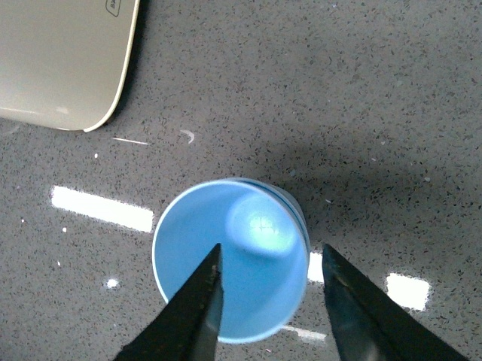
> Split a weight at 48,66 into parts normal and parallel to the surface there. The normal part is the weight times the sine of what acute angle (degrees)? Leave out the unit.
1
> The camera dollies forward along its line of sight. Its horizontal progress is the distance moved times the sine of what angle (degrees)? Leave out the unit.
20
